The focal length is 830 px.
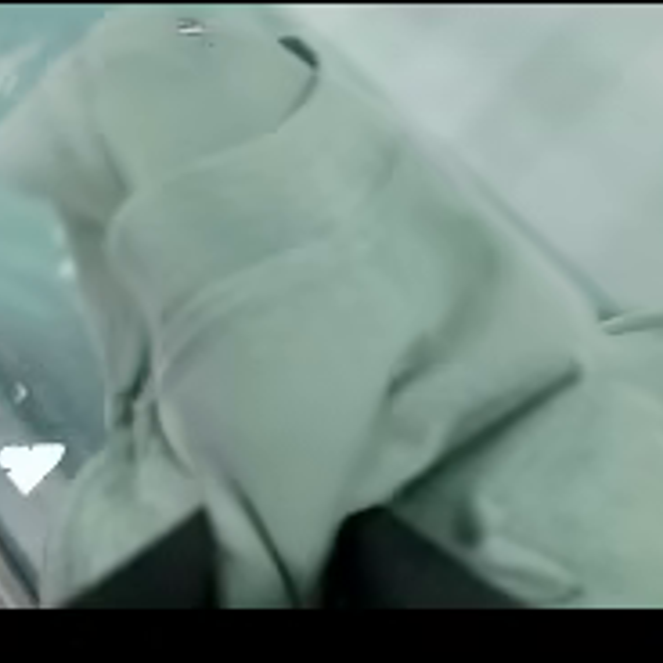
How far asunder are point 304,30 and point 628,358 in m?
0.22

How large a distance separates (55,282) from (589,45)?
0.29 m

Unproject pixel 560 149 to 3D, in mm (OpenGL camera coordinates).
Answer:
(99, 79, -368)

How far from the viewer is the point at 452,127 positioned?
1.254 feet

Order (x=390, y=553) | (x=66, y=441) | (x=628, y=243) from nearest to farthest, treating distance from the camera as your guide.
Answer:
(x=390, y=553) → (x=628, y=243) → (x=66, y=441)

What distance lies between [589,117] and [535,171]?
31mm

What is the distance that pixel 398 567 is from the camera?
0.15 metres

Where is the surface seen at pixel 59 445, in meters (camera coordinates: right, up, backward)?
(-0.147, -0.061, -0.438)

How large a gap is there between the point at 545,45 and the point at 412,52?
5.9 cm

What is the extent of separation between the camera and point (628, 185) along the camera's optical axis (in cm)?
35.8

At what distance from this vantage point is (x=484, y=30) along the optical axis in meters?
0.38

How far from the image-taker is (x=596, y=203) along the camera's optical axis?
0.36m

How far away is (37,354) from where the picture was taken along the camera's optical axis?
1.462 feet

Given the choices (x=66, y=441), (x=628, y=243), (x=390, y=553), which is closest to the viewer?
(x=390, y=553)

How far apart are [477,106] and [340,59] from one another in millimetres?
71

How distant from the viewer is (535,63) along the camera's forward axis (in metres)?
0.37

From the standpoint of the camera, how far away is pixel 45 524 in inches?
17.23

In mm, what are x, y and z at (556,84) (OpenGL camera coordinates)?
(98, 107, -370)

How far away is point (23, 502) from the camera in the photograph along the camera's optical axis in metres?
0.44

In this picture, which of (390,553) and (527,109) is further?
(527,109)

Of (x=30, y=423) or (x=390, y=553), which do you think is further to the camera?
(x=30, y=423)

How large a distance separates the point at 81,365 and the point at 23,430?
0.169 ft

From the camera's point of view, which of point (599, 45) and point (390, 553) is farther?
point (599, 45)
